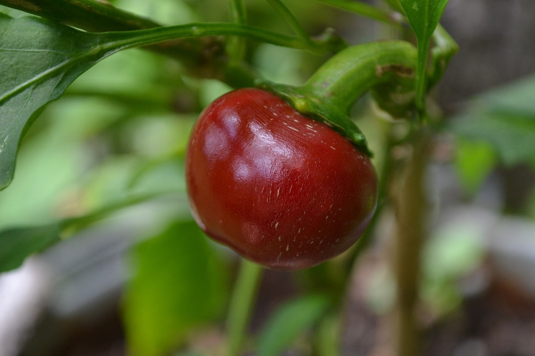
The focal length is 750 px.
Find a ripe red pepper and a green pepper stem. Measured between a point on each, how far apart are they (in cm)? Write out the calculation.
Ripe red pepper: pixel (277, 181), depth ≈ 10.4 cm
Green pepper stem: pixel (354, 84), depth ≈ 11.3 cm
Difference in the image plane ≈ 1.9 cm
Depth difference = 11.3 − 10.4 = 0.9 cm
Straight-line distance = √(difference in the image plane² + depth difference²) = √(1.9² + 0.9²) = 2.1 cm
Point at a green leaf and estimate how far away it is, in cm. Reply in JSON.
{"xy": [473, 163], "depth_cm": 24.4}
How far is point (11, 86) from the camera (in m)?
0.105
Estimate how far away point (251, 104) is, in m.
0.109
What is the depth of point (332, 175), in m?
0.105
